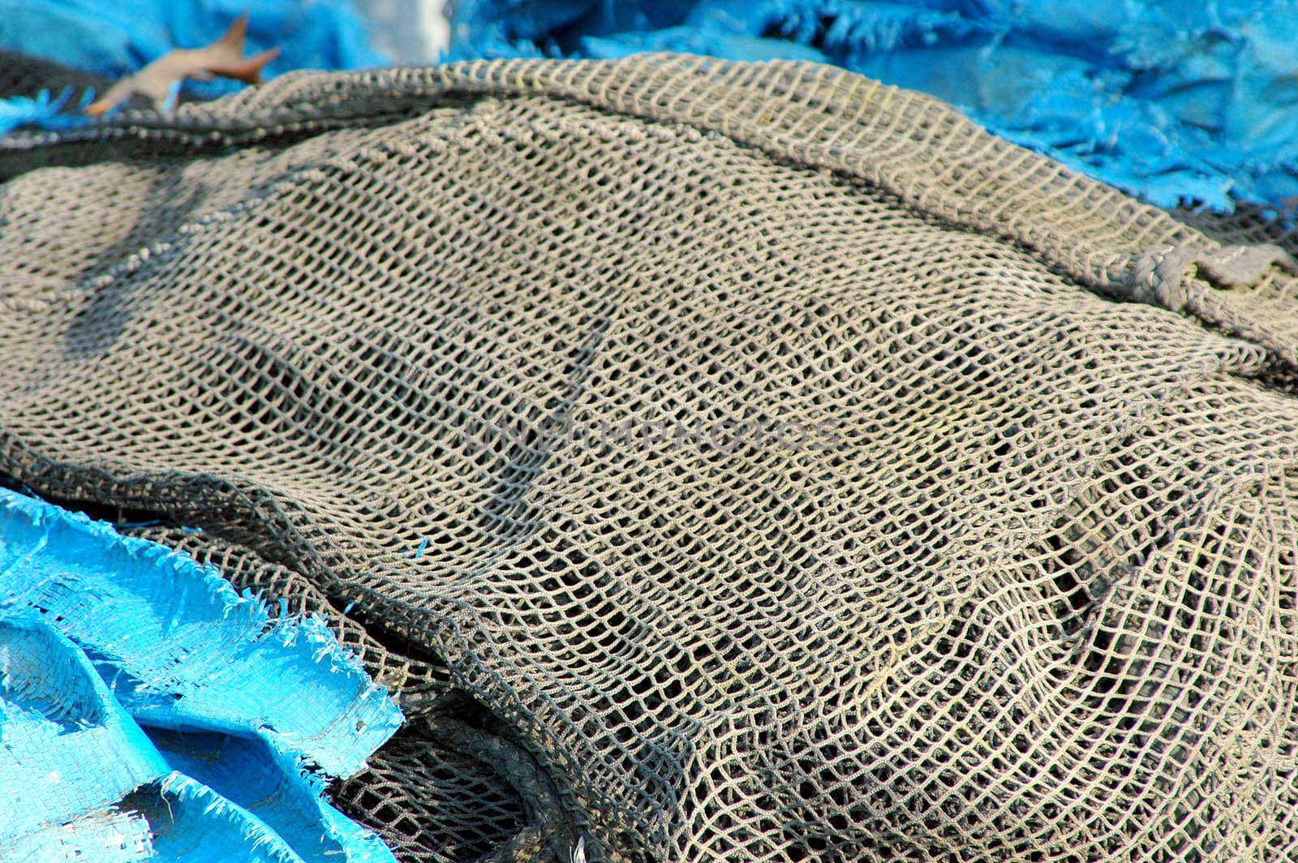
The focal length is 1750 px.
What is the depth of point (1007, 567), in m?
0.646
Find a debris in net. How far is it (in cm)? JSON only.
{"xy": [188, 65], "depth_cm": 94.9}
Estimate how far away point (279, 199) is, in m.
0.790
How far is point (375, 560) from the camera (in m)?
0.687
